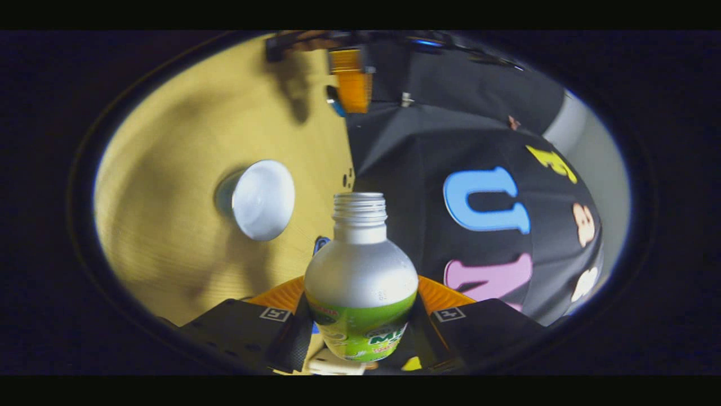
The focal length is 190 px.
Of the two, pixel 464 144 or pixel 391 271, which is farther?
pixel 464 144

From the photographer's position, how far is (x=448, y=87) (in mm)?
512

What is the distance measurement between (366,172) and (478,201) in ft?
1.410

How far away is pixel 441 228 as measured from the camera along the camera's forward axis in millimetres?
510

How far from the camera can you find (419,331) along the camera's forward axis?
0.235ft

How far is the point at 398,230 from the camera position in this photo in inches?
23.04

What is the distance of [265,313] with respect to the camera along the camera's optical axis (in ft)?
0.206

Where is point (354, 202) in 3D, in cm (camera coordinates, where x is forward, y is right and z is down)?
(8.6, -0.4, -0.3)

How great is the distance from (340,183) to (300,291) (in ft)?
1.410

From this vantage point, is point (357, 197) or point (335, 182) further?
point (335, 182)

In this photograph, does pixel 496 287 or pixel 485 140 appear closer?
pixel 496 287

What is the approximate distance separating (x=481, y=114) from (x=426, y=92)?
24.4 cm

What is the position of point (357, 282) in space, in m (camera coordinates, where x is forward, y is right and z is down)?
(0.074, -0.002, 0.038)

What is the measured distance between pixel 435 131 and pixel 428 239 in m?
0.460

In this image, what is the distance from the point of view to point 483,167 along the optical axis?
537 millimetres

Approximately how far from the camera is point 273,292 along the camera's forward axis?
91 millimetres

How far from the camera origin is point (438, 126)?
0.579m

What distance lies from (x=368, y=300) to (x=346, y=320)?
0.063 ft

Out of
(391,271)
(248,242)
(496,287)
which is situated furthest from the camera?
(496,287)

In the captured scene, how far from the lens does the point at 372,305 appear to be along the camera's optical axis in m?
0.071

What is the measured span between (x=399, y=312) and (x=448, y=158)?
64.7cm

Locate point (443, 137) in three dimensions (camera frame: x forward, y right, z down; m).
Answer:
(0.588, 0.309, -0.304)

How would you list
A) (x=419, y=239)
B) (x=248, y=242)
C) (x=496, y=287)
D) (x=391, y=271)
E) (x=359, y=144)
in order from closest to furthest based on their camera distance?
(x=391, y=271), (x=248, y=242), (x=496, y=287), (x=419, y=239), (x=359, y=144)
